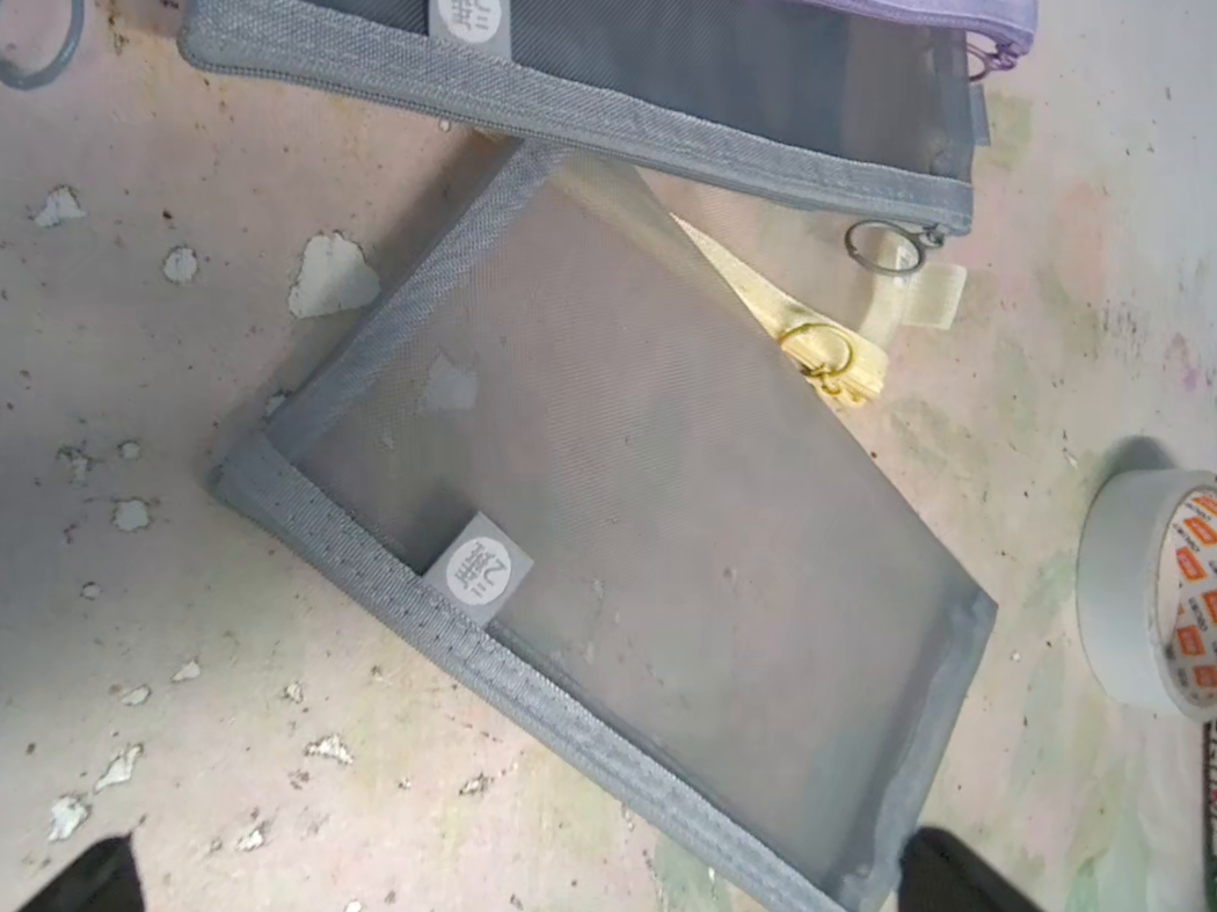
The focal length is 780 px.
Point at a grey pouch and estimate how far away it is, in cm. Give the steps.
Location: (711, 610)
Endpoints: (524, 725), (796, 372)
Span in pixels = √((796 − 524)² + (725 − 372)²) = 446 px
True span ≈ 12.6 cm
Distance from the camera = focal length × true span / span in pixels = 780 × 12.6 / 446 = 22.0 cm
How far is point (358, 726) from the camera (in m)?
0.175
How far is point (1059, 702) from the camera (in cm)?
30.4
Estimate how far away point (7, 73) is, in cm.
14.8
